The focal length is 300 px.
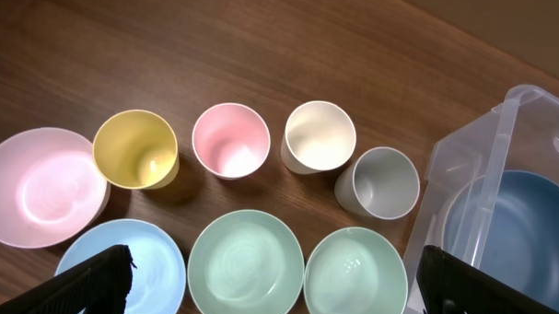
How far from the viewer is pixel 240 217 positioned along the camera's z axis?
0.338 meters

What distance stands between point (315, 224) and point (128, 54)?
32.5cm

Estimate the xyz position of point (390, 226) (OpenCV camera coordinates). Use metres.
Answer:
(0.144, 0.090, 0.390)

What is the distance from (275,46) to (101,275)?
395 millimetres

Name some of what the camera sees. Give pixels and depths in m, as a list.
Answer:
- pale green bowl (246, 263): 0.349 m

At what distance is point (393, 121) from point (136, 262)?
0.377m

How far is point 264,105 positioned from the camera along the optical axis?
0.400 m

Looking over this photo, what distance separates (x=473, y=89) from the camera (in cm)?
46.6

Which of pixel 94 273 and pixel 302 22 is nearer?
pixel 94 273

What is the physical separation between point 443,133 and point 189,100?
363 mm

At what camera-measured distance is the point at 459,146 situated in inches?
15.06

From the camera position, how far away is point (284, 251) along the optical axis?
1.152 feet

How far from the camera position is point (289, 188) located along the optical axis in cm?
38.0

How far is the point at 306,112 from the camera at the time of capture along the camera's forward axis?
1.087ft

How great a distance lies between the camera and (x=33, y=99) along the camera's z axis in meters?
0.353

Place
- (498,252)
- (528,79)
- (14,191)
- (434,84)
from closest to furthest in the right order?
1. (14,191)
2. (498,252)
3. (434,84)
4. (528,79)

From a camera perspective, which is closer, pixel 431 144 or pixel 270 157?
pixel 270 157

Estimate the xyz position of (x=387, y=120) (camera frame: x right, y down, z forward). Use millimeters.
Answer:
(154, -53, 427)
